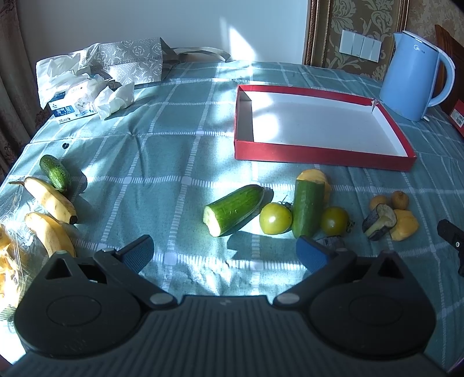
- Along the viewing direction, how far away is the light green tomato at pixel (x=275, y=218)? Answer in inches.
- ~8.4 inches
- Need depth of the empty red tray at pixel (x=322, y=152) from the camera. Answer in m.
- ~0.272 meters
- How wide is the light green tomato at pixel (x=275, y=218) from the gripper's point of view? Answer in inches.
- ~1.4 inches
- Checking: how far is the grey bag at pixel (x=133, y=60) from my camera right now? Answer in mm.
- ~452 millimeters
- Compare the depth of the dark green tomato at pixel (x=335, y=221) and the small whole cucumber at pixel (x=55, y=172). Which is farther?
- the small whole cucumber
